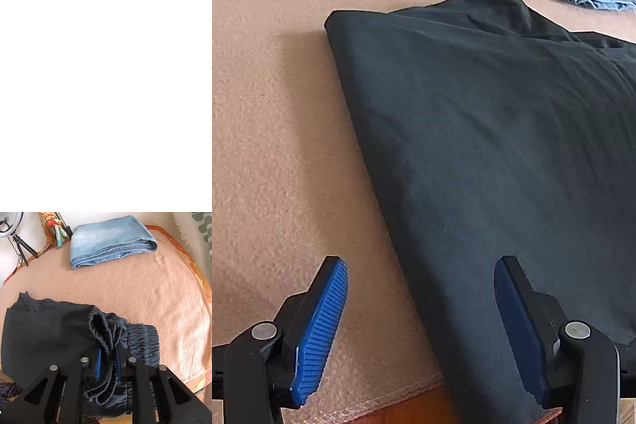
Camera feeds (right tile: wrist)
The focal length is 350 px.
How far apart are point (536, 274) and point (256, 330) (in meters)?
0.118

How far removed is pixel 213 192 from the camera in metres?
0.144

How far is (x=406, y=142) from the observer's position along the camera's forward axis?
0.161m

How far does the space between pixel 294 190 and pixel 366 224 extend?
0.124ft

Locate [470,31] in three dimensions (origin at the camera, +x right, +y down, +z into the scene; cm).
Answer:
(3.2, -12.5, 21.7)

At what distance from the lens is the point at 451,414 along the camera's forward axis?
0.126m

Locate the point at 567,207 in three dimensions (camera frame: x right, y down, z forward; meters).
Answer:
(0.076, -0.001, 0.173)

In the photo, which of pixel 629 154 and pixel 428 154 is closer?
pixel 428 154

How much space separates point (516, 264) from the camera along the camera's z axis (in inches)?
4.09

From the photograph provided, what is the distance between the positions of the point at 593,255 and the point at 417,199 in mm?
97

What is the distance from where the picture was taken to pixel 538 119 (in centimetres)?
19.2

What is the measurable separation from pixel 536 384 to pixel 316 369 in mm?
52

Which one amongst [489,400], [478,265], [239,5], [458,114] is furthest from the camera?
[239,5]

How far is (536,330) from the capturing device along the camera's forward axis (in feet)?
0.253

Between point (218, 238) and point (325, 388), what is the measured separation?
0.257 ft

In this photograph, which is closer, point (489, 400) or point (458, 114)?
point (489, 400)

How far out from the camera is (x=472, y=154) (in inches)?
6.64

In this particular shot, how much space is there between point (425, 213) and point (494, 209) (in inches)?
1.33

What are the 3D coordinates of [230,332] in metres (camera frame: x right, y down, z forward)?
(-0.076, 0.050, 0.118)

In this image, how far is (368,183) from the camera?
166 millimetres

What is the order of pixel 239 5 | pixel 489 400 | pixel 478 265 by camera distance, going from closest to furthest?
1. pixel 489 400
2. pixel 478 265
3. pixel 239 5

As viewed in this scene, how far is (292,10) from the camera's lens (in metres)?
0.226

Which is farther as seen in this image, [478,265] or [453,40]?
[453,40]
